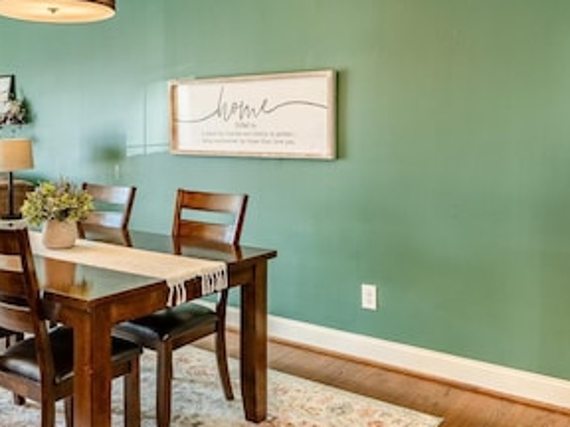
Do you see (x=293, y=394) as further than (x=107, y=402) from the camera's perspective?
Yes

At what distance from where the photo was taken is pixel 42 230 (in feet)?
9.61

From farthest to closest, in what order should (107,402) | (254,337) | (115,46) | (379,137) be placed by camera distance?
1. (115,46)
2. (379,137)
3. (254,337)
4. (107,402)

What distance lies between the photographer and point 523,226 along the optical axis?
10.2 ft

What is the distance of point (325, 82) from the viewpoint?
3.55 m

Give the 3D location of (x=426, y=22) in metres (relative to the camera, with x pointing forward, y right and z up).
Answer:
(3.24, 0.71, 0.97)

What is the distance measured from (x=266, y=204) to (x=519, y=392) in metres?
1.63

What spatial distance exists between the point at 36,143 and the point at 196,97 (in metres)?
1.80

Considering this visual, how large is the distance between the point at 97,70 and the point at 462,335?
3.04m

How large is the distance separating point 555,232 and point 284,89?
1587 mm

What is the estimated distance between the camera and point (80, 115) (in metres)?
4.75

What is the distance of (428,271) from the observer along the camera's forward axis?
339 centimetres

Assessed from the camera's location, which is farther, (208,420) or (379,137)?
(379,137)

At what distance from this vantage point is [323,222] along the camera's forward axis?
371cm

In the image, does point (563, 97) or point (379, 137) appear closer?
point (563, 97)

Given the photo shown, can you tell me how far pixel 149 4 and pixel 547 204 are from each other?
279 centimetres

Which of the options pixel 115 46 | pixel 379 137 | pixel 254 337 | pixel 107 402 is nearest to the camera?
pixel 107 402

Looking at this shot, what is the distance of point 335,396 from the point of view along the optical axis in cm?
316

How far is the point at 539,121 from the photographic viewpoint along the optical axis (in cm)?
300

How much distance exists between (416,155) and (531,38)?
771 millimetres

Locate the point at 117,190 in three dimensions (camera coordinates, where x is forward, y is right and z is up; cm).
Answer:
(325, -86, 12)

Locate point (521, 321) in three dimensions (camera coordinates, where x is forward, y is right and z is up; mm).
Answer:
(3158, 1070, -475)

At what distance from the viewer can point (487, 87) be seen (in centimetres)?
311
